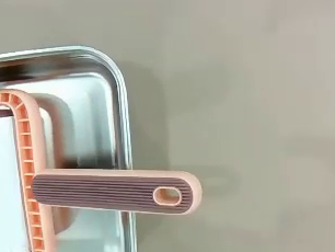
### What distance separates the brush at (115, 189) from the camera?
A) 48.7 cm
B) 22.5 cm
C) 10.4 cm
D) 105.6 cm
B) 22.5 cm

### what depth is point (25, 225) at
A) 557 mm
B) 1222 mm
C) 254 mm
C) 254 mm

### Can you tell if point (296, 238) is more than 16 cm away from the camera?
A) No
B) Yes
B) Yes

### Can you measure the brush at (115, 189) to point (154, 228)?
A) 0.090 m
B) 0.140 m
A) 0.090 m

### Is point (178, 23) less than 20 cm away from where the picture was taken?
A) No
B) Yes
A) No

